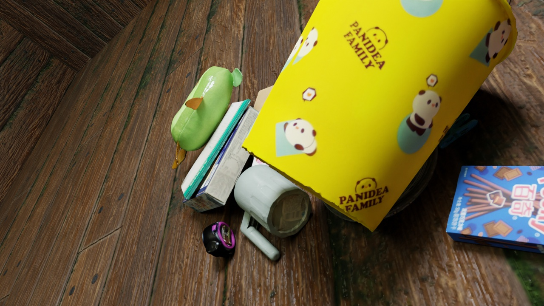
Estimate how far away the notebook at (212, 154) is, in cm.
75.5
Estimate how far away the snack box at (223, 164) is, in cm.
74.5
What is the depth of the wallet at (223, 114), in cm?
90.9
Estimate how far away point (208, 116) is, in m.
0.79
